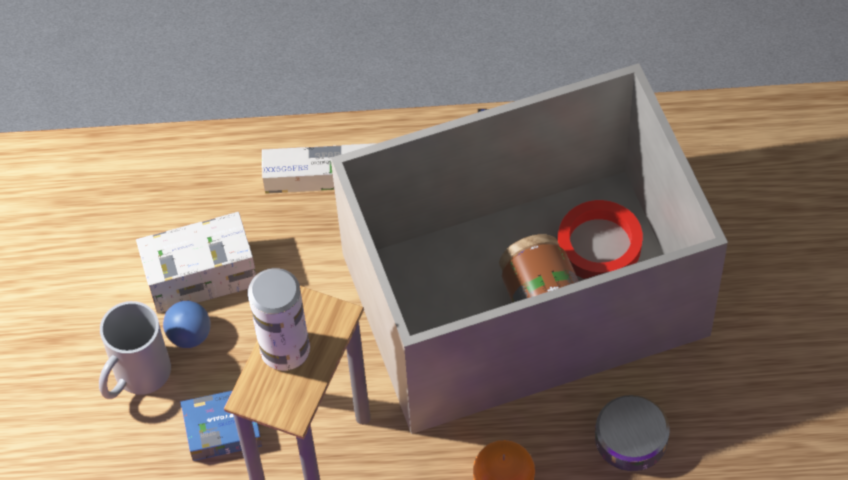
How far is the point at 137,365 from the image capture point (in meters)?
2.46

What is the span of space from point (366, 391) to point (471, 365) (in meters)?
0.13

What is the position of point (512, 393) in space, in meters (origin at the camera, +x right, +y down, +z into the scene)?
(0.104, 0.180, 2.486)

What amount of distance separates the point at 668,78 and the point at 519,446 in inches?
57.80

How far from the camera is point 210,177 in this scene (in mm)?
2676

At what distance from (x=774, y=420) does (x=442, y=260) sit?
17.60 inches

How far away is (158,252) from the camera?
253.8 centimetres

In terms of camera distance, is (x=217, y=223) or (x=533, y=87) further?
(x=533, y=87)

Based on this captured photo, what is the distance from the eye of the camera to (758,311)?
8.379 ft

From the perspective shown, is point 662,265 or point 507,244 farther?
point 507,244

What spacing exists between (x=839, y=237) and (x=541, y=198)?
37.0cm

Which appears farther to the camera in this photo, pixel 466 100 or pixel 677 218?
pixel 466 100

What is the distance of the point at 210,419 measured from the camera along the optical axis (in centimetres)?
247.2

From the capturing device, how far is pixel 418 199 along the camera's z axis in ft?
8.35

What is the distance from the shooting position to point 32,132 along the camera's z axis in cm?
271.9

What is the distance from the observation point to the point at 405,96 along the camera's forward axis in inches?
147.39

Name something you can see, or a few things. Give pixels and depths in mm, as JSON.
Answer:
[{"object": "can", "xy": [279, 319], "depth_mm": 2150}, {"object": "mug", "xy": [133, 350], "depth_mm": 2432}]

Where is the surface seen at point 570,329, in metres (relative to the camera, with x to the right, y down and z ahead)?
(0.166, 0.101, 2.397)
